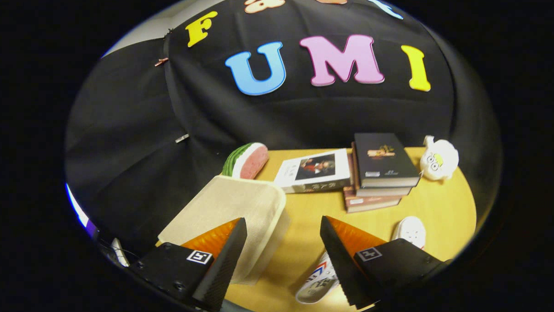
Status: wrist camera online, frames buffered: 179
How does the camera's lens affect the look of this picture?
It gives a wide fisheye view with curved distortion and black edges.

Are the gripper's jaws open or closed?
The gripper is open, with a wide gap between its jaws.

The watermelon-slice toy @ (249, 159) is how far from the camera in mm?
608mm.

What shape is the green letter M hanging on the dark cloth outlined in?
The letter M is pink, not green.

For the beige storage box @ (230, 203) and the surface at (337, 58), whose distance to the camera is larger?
The surface at (337, 58).

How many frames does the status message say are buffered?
179 frames

